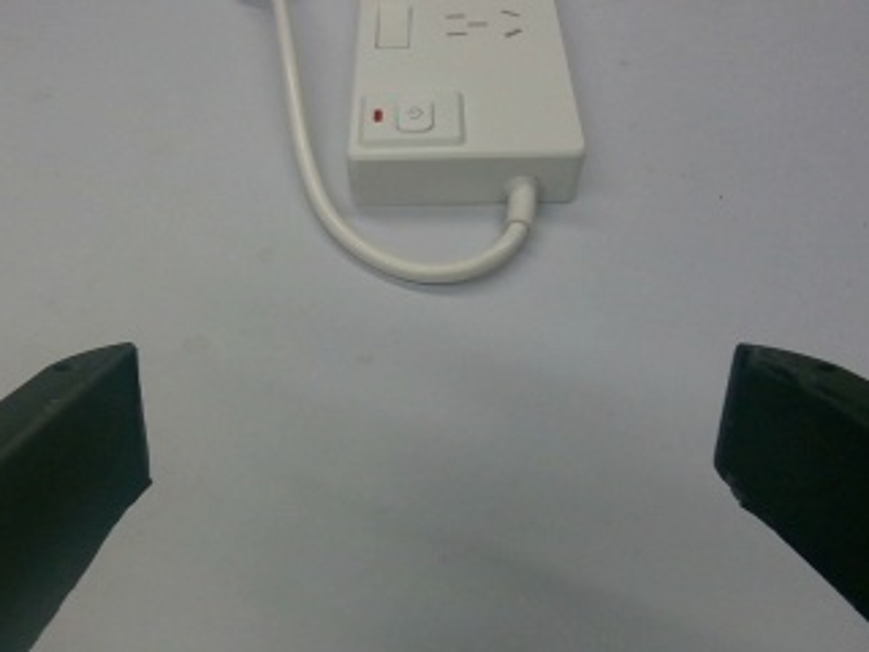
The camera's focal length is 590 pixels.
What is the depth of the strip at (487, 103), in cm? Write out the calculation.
Physical span ≈ 8.3 cm
Edges: (354, 103), (577, 103)
Apparent span = 577 - 354 = 223 px
Depth = focal length * physical span / apparent span = 590 * 8.3 / 223 = 22.0 cm
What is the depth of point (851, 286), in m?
0.20
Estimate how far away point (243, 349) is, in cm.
20.0
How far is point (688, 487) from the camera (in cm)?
16.8
